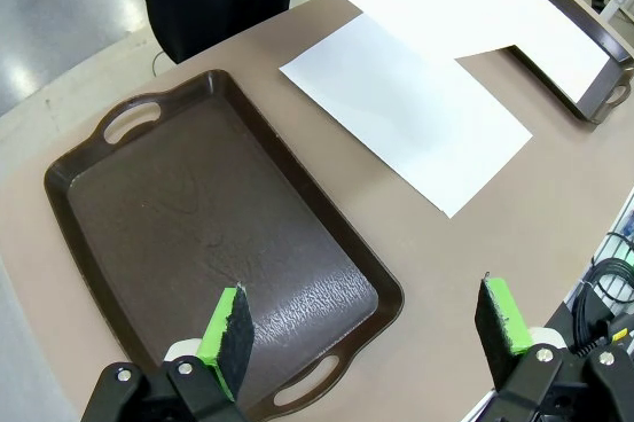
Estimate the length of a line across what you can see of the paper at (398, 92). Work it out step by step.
Actual span ≈ 32.3 cm
Edges: (331, 34), (493, 176)
Span in pixels = √((493 - 331)² + (176 - 34)²) = 215 px
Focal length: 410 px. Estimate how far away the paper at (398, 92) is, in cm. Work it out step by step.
Depth = focal length · actual span / span in pixels = 410 · 32.3 / 215 = 61.6 cm
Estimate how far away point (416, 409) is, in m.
0.41
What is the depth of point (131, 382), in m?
0.08
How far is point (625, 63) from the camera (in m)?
0.73
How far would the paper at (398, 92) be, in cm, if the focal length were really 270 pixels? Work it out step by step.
Depth = focal length · actual span / span in pixels = 270 · 32.3 / 215 = 40.6 cm
